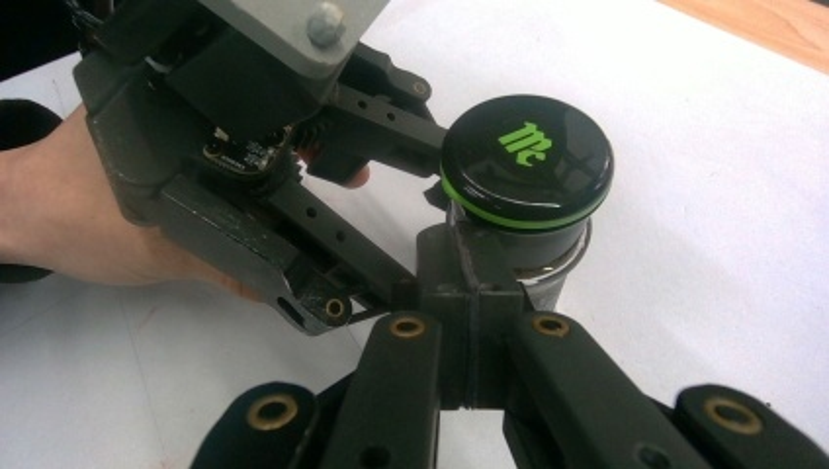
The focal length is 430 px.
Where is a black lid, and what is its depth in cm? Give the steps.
Position in the image: (528, 153)
Edge pixels: (442, 163), (612, 163)
Size in pixels = 612 - 442 = 170 px
Physical size ~ 4.0 cm
Distance = focal length * physical size / size in pixels = 430 * 4.0 / 170 = 10.1 cm
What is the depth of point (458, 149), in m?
0.105
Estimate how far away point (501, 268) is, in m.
0.095
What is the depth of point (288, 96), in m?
0.068
